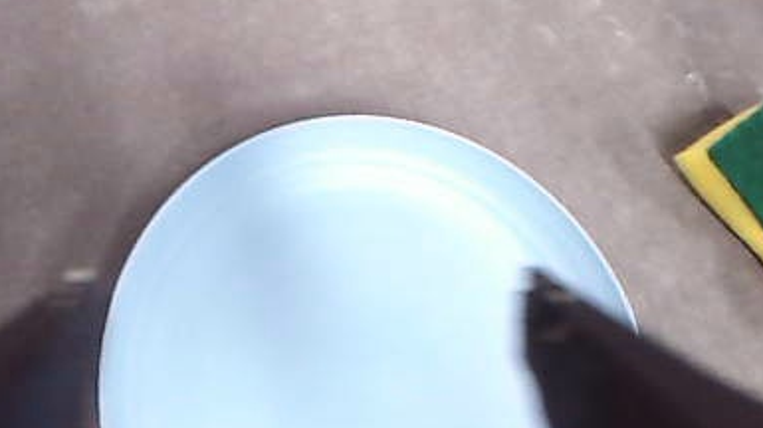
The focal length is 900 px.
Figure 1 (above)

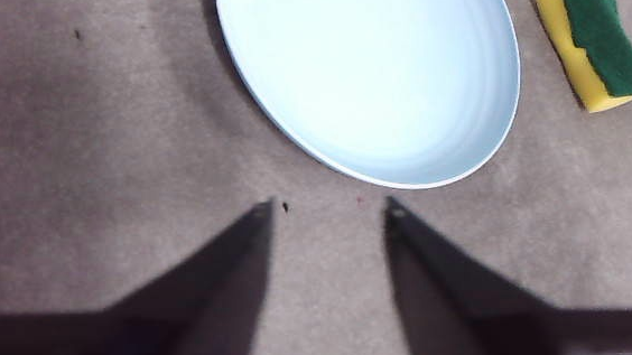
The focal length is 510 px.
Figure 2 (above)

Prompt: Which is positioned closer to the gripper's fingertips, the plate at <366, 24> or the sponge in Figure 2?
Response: The plate

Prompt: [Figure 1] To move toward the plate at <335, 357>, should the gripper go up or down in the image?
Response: Down

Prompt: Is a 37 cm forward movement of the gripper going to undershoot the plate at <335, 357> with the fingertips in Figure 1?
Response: No

